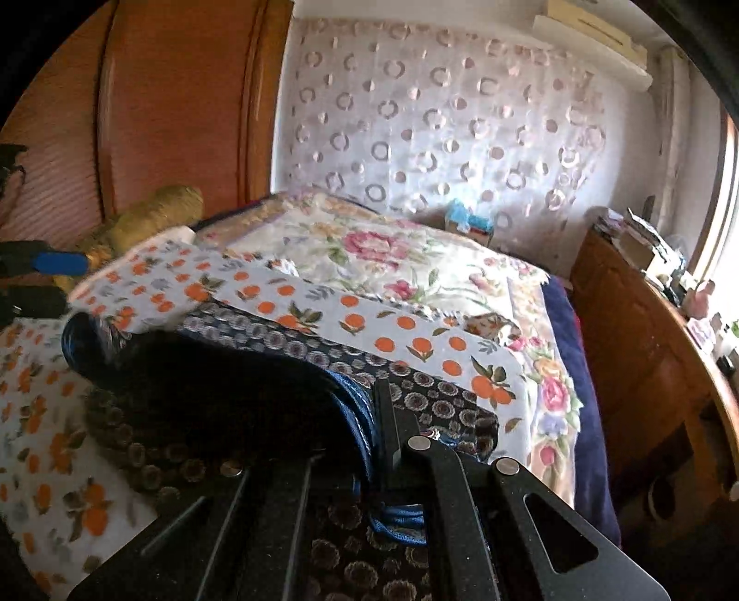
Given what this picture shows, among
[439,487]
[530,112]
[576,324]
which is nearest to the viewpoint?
[439,487]

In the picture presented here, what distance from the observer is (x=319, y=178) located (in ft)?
6.504

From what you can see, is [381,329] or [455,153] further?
[455,153]

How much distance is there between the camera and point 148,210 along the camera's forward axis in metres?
0.335

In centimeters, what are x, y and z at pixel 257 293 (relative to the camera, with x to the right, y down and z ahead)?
(-12.4, -3.0, 31.2)

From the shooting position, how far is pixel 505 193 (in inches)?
64.94

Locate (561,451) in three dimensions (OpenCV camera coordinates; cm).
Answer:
(44.8, 29.9, 49.6)

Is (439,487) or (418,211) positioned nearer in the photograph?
(439,487)

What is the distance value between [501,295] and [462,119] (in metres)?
1.306

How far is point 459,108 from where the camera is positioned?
1420 millimetres

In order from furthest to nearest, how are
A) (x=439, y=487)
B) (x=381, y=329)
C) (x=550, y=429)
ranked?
(x=550, y=429), (x=381, y=329), (x=439, y=487)

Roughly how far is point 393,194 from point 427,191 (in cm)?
24.2

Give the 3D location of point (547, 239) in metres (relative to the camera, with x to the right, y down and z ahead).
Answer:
(1.293, -0.575, 1.706)

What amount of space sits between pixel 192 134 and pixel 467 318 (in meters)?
1.174

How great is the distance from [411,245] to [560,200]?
4.294 ft

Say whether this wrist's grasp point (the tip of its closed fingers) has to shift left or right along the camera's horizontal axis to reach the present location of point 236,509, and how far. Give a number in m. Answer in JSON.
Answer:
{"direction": "left", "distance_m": 0.032}

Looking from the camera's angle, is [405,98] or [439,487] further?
[405,98]

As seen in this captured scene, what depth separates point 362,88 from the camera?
1502 mm

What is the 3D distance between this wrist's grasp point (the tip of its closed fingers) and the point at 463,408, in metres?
0.134

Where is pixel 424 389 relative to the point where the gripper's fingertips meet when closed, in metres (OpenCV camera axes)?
(0.050, 0.023, 0.111)

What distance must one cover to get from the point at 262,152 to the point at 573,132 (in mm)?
2186

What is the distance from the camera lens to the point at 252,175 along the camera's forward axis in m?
1.202

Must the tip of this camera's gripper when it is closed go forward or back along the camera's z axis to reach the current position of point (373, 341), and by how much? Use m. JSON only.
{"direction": "forward", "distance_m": 0.164}

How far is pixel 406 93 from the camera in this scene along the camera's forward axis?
1452 mm

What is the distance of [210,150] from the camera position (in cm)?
89.7

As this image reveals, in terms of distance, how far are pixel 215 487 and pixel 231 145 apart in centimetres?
134.2

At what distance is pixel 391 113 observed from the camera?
1.564 m
